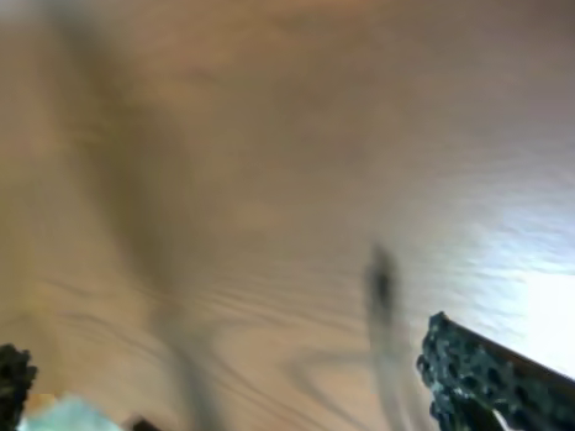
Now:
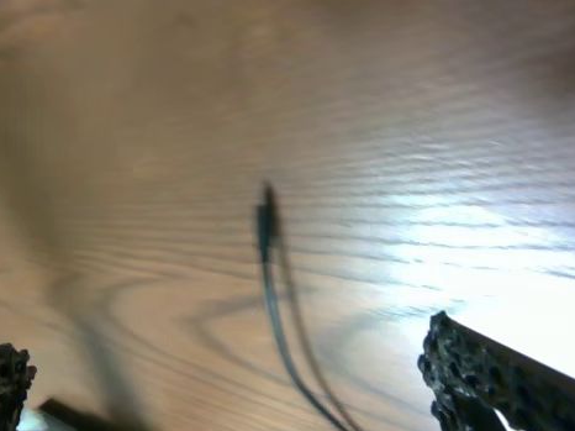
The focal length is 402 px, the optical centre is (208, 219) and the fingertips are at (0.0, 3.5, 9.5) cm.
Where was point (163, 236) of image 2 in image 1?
[270, 283]
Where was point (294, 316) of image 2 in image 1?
[404, 377]
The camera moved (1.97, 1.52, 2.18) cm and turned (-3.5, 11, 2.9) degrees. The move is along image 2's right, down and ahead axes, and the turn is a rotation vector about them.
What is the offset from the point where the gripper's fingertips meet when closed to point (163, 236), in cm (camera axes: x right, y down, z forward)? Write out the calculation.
Same point in image 1: (270, 283)
Lens distortion: small
Corrected for the turn = (270, 283) rotated by (3.5, -11, -2.9) degrees = (195, 256)
Disparity in x = 195 - 163 = 32 px
Pixels from centre = 195 - 208 = -13 px
Depth = (focal length * move right - pixels from centre * move ahead) / disparity = (402 * 1.97 - (-13) * 2.18) / 32 = (791.94 - (-28.34)) / 32 = 820.28 / 32 = 25.6 cm
Right of the camera = (x - centre x) * depth / focal length = (163 - 208) * 25.6 / 402 = -2.9 cm
Down from the camera = (y - centre y) * depth / focal length = (236 - 219) * 25.6 / 402 = 1.1 cm
From the fingertips = (right, down, depth) - fingertips = (-2.9, 1.1, 25.6) - (0.0, 3.5, 9.5) = (-2.9, -2.4, 16.1) cm
Would the fingertips close on that exact spot? no
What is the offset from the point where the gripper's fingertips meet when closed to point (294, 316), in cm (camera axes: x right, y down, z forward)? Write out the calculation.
Same point in image 1: (404, 377)
Lens distortion: small, but the parallax is too slight for a reliable depth
Depth by eye ~ 21.9 cm
Right of the camera = (x - centre x) * depth / focal length = (294 - 208) * 21.9 / 402 = 4.7 cm
Down from the camera = (y - centre y) * depth / focal length = (316 - 219) * 21.9 / 402 = 5.3 cm
From the fingertips = (right, down, depth) - fingertips = (4.7, 5.3, 21.9) - (0.0, 3.5, 9.5) = (4.7, 1.8, 12.4) cm
Would the fingertips close on that exact spot? no
